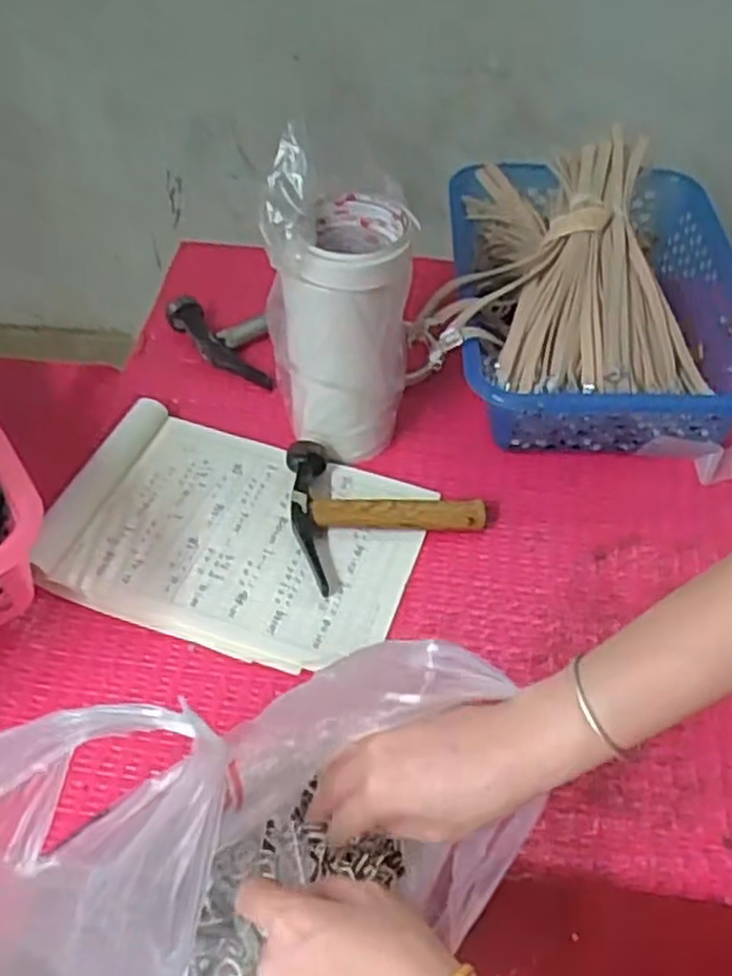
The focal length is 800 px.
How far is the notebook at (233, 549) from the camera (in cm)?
63.2
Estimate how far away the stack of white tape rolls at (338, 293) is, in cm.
63.5
